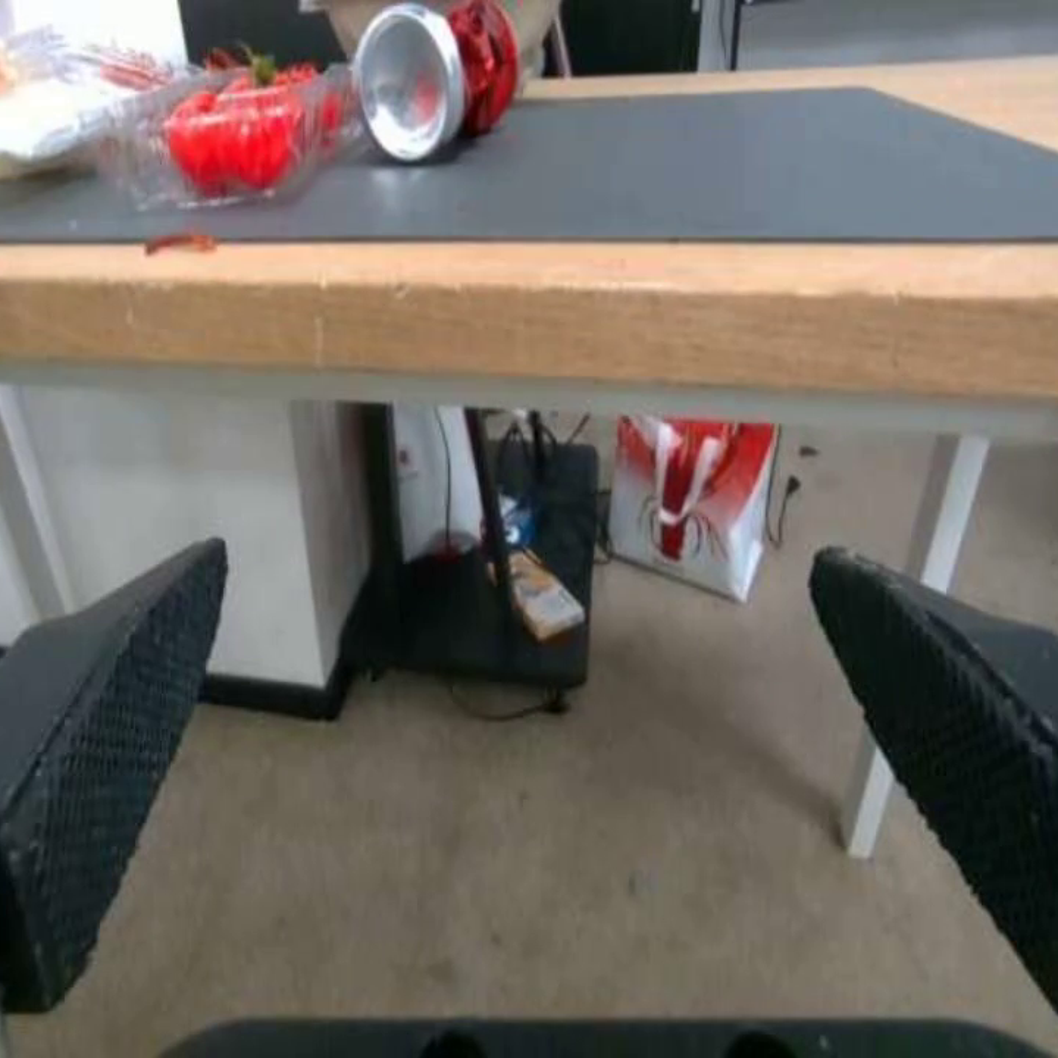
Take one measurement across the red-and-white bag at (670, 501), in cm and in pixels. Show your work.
Physical size: about 28.7 cm
Opposite edges: (611, 494), (765, 514)
Size in pixels = sqrt((765 - 611)^2 + (514 - 494)^2) = 155 px
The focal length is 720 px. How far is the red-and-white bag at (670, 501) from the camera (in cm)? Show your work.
Depth = focal length * physical size / size in pixels = 720 * 28.7 / 155 = 133.3 cm
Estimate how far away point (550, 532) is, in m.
1.384
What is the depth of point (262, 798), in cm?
105.6
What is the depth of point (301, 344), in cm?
20.6
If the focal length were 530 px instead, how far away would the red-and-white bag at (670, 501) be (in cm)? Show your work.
Depth = focal length * physical size / size in pixels = 530 * 28.7 / 155 = 98.1 cm
